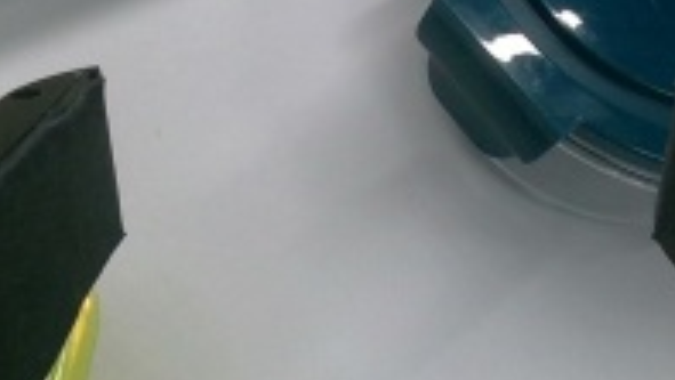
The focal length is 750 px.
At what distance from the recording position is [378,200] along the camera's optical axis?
0.238 metres

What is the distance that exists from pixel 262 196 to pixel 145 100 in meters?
0.051

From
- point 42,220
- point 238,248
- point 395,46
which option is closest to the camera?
point 42,220

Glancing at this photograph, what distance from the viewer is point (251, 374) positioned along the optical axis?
0.209 metres

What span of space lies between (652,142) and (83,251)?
0.457ft

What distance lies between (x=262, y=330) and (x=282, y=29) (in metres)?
0.108

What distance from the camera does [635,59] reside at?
188 mm

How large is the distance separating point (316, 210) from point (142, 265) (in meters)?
0.055

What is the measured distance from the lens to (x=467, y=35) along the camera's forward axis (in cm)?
18.7

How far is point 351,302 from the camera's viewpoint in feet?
0.730

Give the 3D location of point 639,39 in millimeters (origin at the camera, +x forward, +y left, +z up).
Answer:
(192, -79, 40)

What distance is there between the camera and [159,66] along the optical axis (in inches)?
9.73

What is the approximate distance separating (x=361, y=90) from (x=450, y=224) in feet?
0.182

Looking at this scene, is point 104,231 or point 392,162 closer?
point 104,231

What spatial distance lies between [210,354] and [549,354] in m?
0.100

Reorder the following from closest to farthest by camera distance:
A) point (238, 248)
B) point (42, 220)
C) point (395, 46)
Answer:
point (42, 220) < point (238, 248) < point (395, 46)

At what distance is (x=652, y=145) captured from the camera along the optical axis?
7.08 inches

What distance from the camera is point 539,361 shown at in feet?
0.733

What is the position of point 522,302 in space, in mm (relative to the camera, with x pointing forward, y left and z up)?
(231, -57, -34)

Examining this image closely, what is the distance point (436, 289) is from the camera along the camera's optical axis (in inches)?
8.99

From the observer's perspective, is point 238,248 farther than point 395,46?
No

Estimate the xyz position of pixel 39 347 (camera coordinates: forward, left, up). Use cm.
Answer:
(8.6, 3.4, -1.8)
